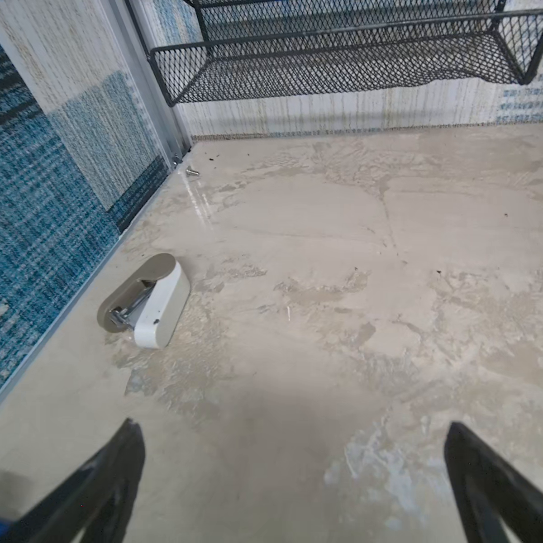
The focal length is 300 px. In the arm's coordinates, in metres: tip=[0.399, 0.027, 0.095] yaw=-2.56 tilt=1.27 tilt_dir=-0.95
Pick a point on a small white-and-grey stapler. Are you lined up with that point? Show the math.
Small white-and-grey stapler: pixel (146, 300)
Spot straight below the gripper: (311, 496)
Gap right in the picture ≈ -0.109 m
Gap up in the picture ≈ 0.107 m
Picture right, in the arm's axes = (cos(yaw), sin(yaw)) = (cos(-2.56), sin(-2.56)) = (-0.836, -0.549)
Picture up, in the arm's axes = (-sin(yaw), cos(yaw)) = (0.549, -0.836)
Move = gap right × picture right + gap up × picture up = -0.109 × (-0.836, -0.549) + 0.107 × (0.549, -0.836) = (0.150, -0.030) m
Goal = tip + move = (0.399, 0.027) + (0.150, -0.030) = (0.549, -0.003) m
Distance to move = √(0.150² + (-0.030)²) = 0.153 m
Lined up (within 0.02 m)? 0.153 ≥ 0.02, so no
